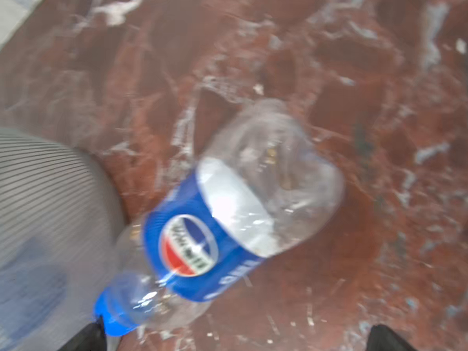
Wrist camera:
**Which way should I jog the tool to line it up with the blue-labelled bottle, left or right?**
left

